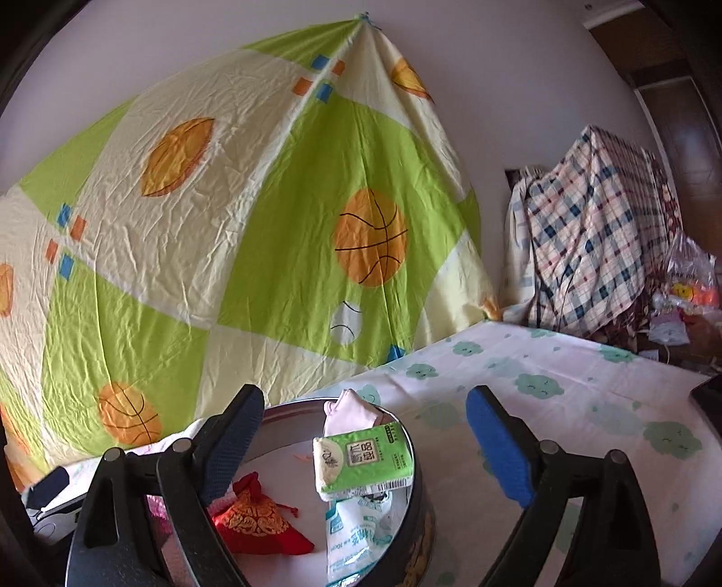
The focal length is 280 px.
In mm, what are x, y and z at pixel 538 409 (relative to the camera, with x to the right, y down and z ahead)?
(186, 105, 241)

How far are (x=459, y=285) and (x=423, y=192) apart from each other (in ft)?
0.588

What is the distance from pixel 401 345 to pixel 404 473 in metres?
0.342

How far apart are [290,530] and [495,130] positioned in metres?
0.817

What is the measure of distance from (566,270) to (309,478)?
600 millimetres

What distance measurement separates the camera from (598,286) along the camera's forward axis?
43.6 centimetres

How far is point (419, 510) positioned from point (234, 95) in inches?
23.56

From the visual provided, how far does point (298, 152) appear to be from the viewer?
1.278 feet

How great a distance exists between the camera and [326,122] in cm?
40.0

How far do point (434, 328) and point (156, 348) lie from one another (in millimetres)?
496

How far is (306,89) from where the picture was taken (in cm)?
37.8

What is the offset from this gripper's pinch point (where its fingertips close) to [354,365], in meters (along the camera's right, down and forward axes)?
(-0.018, 0.059, 0.351)

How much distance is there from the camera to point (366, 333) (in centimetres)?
47.8

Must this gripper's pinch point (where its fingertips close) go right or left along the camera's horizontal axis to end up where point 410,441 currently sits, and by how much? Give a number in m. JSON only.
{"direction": "right", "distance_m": 0.032}

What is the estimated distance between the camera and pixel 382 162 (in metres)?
0.441

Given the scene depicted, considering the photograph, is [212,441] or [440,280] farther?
[440,280]

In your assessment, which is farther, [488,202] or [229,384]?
[488,202]

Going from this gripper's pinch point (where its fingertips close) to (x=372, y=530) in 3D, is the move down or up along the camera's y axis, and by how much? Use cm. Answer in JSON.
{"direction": "down", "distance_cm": 10.2}

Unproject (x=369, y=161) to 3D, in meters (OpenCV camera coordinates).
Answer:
(0.009, -0.258, 0.432)

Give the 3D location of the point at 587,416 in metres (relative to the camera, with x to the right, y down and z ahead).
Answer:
(0.220, 0.104, 0.192)

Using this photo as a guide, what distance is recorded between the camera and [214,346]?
1.315 feet

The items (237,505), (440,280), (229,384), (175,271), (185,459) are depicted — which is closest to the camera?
(185,459)

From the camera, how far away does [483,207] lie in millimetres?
530

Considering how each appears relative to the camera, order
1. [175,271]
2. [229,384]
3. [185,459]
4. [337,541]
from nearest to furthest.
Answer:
[185,459] → [337,541] → [175,271] → [229,384]

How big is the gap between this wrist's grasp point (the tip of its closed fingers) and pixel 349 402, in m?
0.128

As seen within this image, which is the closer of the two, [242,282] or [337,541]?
[337,541]

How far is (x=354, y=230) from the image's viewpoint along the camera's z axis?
44.6cm
